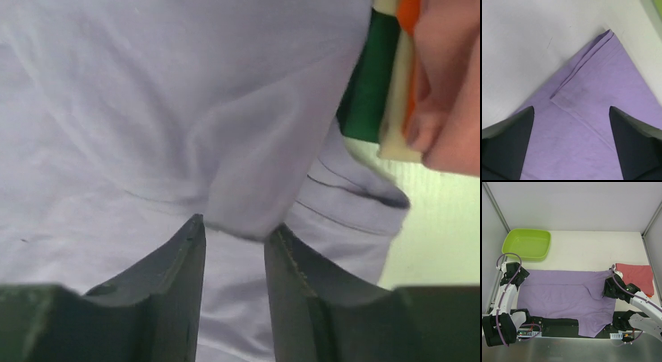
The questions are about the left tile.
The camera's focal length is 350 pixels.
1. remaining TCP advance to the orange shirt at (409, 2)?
0.049 meters more.
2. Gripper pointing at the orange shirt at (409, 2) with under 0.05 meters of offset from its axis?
no
